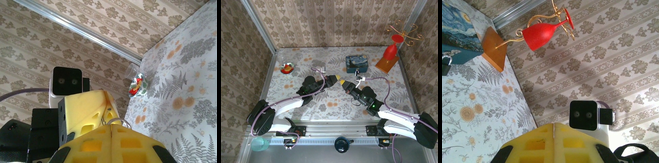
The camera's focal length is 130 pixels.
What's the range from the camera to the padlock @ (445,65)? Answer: ~30.0 centimetres
